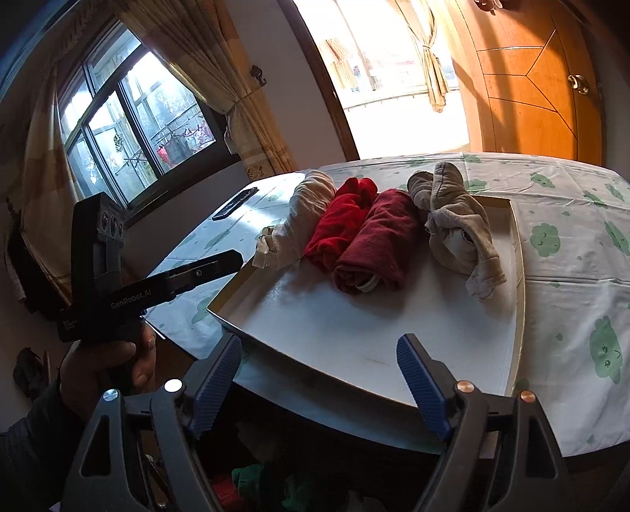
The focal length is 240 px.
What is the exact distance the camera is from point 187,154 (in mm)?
1201

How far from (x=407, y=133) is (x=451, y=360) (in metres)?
2.79

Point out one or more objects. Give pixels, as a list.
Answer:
- white tray (394, 339)

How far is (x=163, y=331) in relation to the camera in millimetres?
323

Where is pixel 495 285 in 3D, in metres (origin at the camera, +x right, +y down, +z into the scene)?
(0.144, 0.011, 0.160)

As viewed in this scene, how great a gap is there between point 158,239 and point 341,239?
1.72 metres

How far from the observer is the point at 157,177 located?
1.27 meters

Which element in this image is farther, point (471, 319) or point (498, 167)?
point (498, 167)

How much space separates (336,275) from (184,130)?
4.759ft

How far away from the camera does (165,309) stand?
1.224 ft

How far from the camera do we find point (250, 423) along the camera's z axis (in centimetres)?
28.4

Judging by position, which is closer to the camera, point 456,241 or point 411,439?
point 411,439

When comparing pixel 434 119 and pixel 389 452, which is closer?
pixel 389 452

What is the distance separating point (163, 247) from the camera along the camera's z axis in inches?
59.83

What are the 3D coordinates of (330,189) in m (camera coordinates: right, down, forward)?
(0.017, -0.118, 0.333)

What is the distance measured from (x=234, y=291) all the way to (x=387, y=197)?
0.22 meters

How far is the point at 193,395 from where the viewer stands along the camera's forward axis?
0.07 meters

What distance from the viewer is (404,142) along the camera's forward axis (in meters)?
2.32
